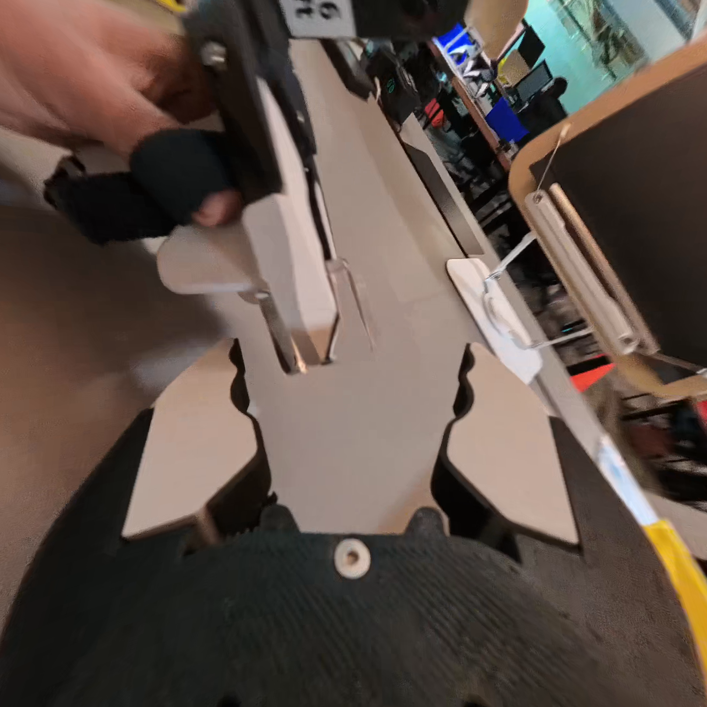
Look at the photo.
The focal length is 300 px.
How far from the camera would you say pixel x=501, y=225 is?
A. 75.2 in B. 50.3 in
A
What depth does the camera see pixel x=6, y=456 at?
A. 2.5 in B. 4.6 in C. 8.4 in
B
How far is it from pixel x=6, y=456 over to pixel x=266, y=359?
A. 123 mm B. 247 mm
A
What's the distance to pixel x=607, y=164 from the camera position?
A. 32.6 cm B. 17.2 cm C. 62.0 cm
A
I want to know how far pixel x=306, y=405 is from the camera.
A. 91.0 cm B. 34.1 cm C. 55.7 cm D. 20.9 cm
D
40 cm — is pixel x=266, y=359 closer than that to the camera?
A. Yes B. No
A
